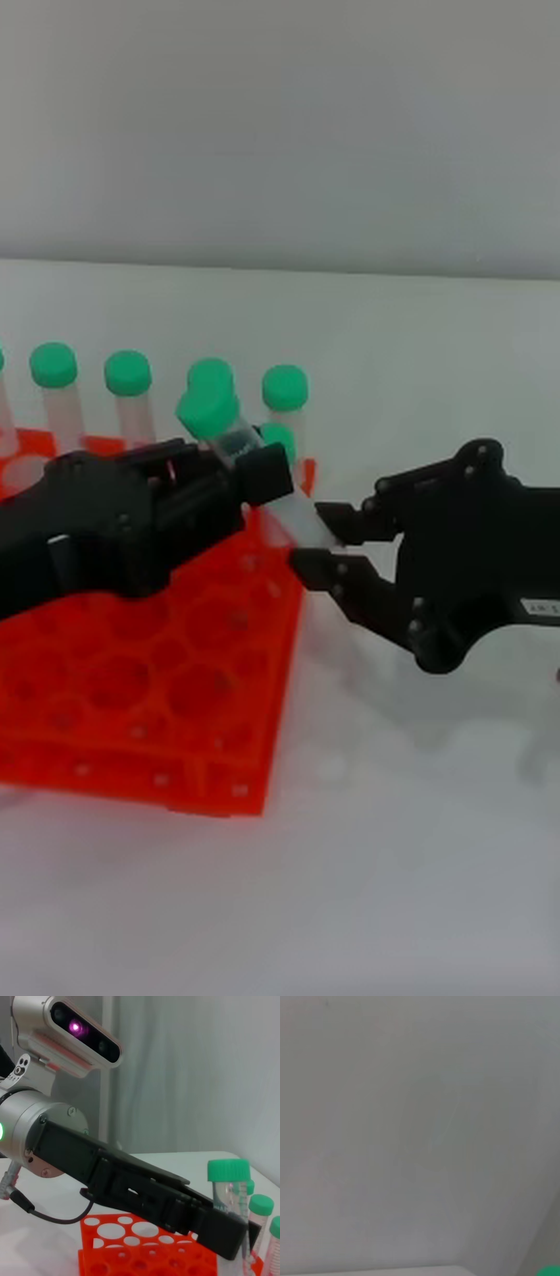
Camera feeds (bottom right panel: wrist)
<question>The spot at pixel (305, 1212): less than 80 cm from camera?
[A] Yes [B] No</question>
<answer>A</answer>
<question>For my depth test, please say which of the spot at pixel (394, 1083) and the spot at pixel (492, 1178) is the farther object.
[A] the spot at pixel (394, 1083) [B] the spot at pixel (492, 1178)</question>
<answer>B</answer>
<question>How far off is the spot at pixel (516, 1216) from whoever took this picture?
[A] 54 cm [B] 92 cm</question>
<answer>B</answer>
